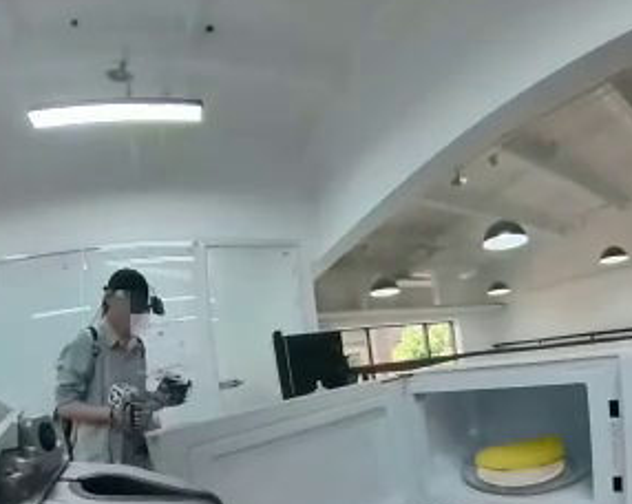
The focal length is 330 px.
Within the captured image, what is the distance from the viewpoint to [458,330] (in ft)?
17.341

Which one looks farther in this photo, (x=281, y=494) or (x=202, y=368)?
(x=202, y=368)

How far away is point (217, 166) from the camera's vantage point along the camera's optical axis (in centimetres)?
361.8

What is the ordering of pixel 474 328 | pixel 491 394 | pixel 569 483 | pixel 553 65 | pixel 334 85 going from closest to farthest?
pixel 569 483 → pixel 491 394 → pixel 553 65 → pixel 334 85 → pixel 474 328

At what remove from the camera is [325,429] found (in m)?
0.416

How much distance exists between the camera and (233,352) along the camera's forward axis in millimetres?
3327

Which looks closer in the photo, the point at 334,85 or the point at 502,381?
the point at 502,381

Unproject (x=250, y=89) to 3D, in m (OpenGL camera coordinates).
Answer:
(-0.584, 1.326, -2.988)

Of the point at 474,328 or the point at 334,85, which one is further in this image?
the point at 474,328

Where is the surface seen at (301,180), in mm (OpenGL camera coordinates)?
(-162, 748, -3831)

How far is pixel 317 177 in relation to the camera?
11.677ft

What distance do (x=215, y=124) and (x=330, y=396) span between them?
3.389 metres

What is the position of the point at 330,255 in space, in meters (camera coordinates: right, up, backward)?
(0.138, -0.031, -3.497)

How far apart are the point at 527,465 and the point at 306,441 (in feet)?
1.153

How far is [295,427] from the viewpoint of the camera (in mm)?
391

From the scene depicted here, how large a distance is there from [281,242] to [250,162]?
2.827 feet

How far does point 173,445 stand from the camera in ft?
1.038

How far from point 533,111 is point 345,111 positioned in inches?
69.14

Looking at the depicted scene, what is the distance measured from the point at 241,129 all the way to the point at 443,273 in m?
3.823

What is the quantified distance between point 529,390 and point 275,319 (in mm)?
3122

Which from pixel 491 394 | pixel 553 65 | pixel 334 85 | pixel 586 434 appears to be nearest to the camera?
pixel 586 434

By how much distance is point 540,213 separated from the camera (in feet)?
13.499

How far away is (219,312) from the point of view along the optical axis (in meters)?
3.387
